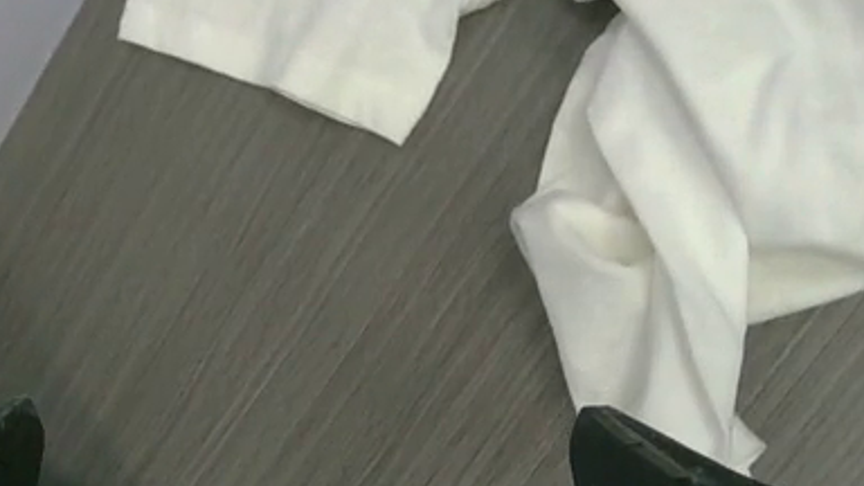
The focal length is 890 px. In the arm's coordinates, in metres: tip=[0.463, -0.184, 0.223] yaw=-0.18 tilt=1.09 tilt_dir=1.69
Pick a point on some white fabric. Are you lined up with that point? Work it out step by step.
White fabric: pixel (790, 93)
Spot straight below the gripper: (584, 423)
Gap right in the picture ~ 0.076 m
Gap up in the picture ~ 0.092 m
Picture right, in the arm's axes = (cos(yaw), sin(yaw)) = (cos(-0.18), sin(-0.18)) = (0.984, -0.179)
Picture up, in the arm's axes = (-sin(yaw), cos(yaw)) = (0.179, 0.984)
Move = gap right * picture right + gap up * picture up = 0.076 * (0.984, -0.179) + 0.092 * (0.179, 0.984) = (0.091, 0.077) m
Target = tip + move = (0.463, -0.184) + (0.091, 0.077) = (0.554, -0.107) m
Length of the move = sqrt(0.091**2 + 0.077**2) = 0.119 m
Lined up (within 0.02 m)? 0.119 >= 0.02, so no
